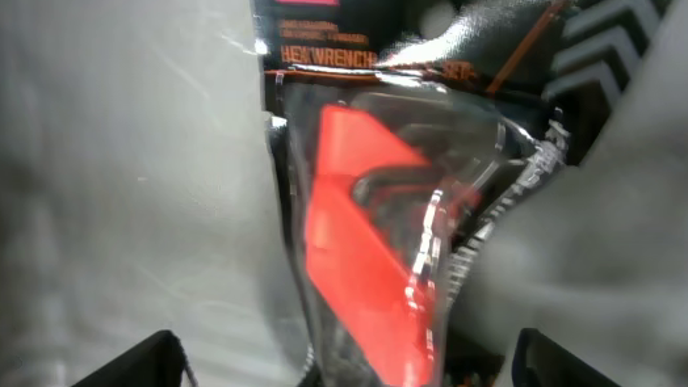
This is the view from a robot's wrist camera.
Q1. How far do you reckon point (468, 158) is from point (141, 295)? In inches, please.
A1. 4.5 inches

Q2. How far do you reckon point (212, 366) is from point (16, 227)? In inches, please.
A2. 3.1 inches

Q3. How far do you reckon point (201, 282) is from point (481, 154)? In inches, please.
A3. 3.7 inches

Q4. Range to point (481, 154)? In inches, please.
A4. 3.6 inches

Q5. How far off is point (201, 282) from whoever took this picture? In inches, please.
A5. 5.4 inches

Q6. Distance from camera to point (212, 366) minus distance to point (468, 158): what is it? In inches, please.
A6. 2.2 inches

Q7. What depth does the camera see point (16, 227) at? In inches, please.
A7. 5.4 inches

